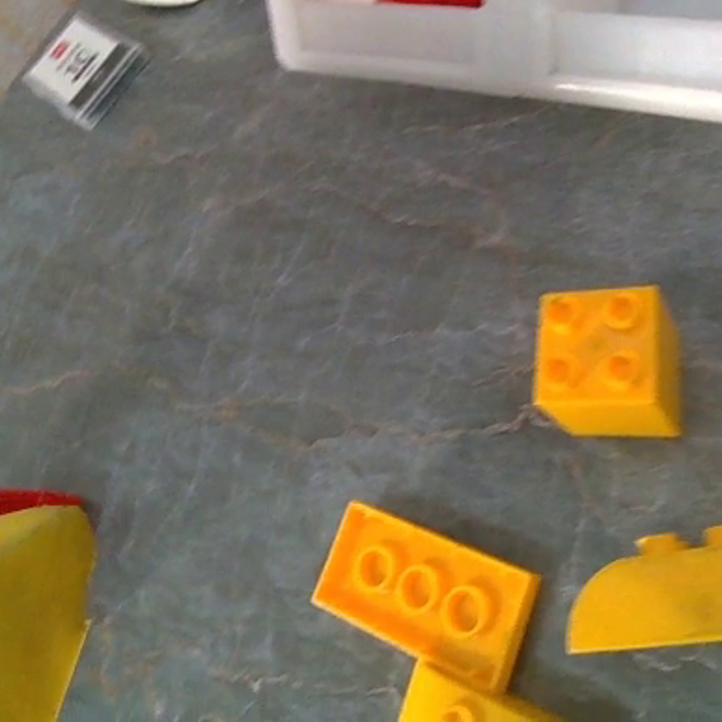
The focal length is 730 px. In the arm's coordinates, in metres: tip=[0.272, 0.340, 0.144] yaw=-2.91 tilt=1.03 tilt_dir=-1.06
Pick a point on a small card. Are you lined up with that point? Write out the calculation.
Small card: pixel (88, 60)
Where the gripper would land if it went straight down: (636, 602)
Gap right in the picture ~ -0.290 m
Gap up in the picture ~ 0.304 m
Picture right, in the arm's axes = (cos(yaw), sin(yaw)) = (cos(-2.91), sin(-2.91)) = (-0.973, -0.230)
Picture up, in the arm's axes = (-sin(yaw), cos(yaw)) = (0.230, -0.973)
Move = gap right * picture right + gap up * picture up = -0.290 * (-0.973, -0.230) + 0.304 * (0.230, -0.973) = (0.352, -0.229) m
Goal = tip + move = (0.272, 0.340) + (0.352, -0.229) = (0.624, 0.111) m
Length of the move = sqrt(0.352**2 + (-0.229)**2) = 0.420 m
Lined up (within 0.02 m)? 0.420 >= 0.02, so no
